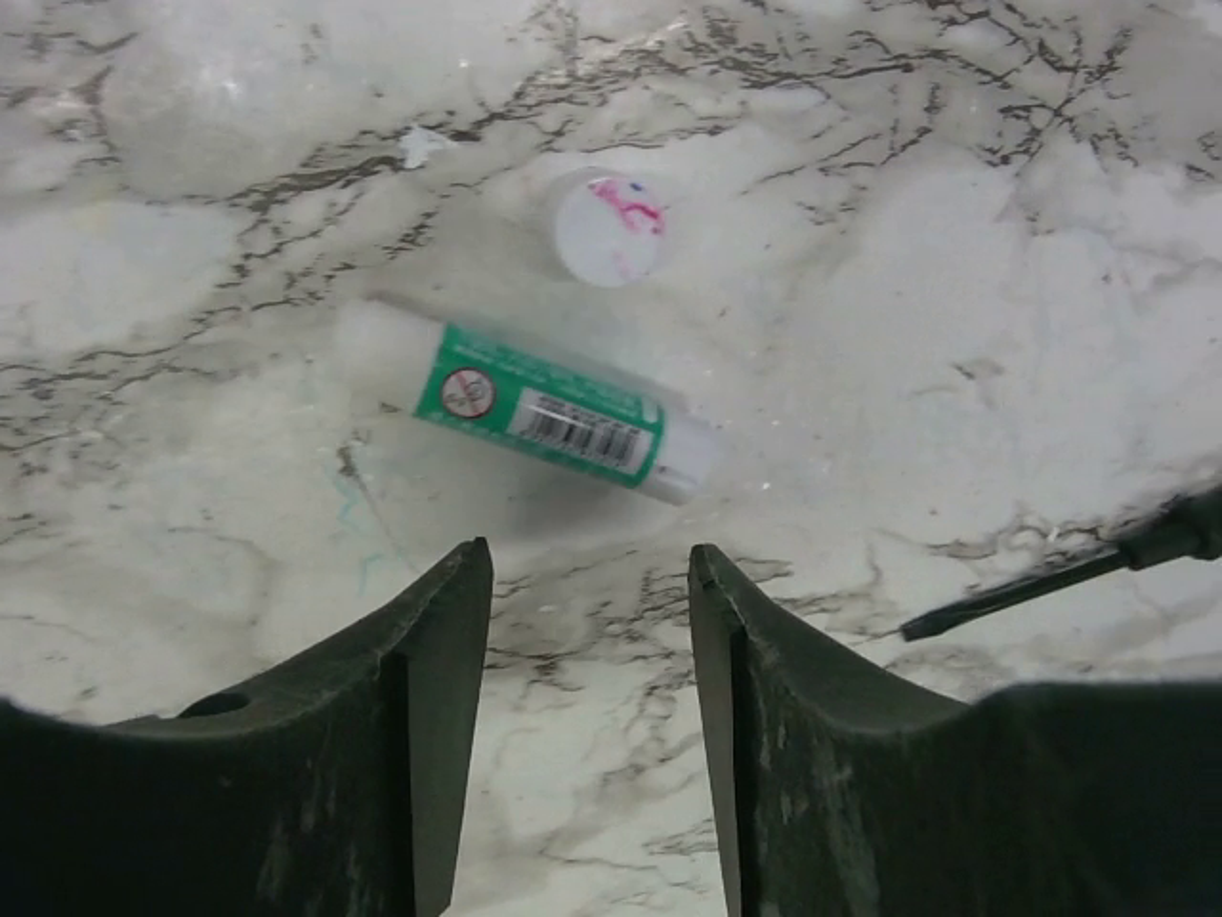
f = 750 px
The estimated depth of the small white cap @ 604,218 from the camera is 13.0 centimeters.
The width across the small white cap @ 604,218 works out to 2.1 centimeters.
